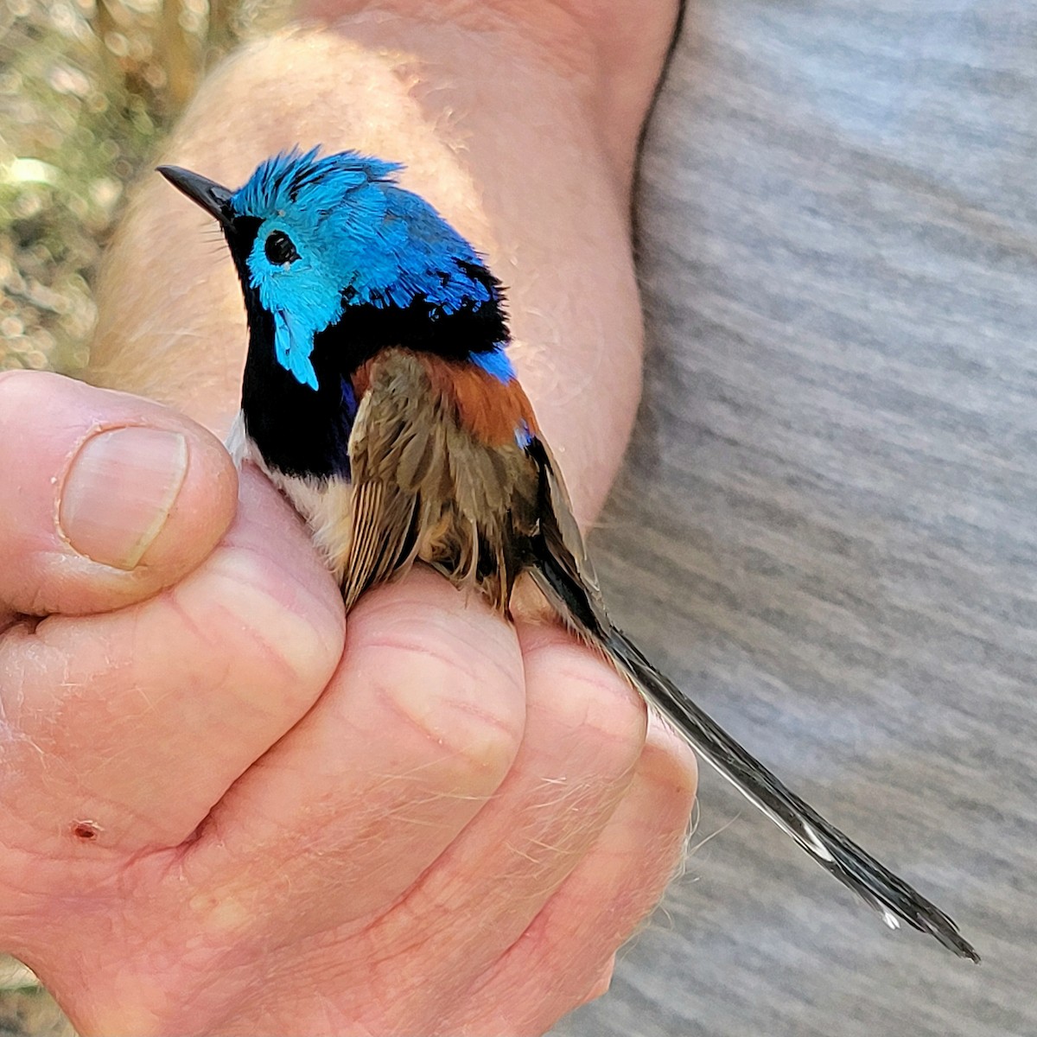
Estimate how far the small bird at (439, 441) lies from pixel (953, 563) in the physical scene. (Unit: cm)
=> Around 9.3 centimeters
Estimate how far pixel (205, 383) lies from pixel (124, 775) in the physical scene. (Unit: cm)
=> Around 6.6 centimeters
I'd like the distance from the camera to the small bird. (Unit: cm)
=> Around 14.9 centimeters
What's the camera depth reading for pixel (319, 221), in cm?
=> Around 15.3 centimeters
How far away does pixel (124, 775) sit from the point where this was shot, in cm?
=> Around 13.8 centimeters
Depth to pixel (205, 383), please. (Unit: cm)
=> Around 19.1 centimeters
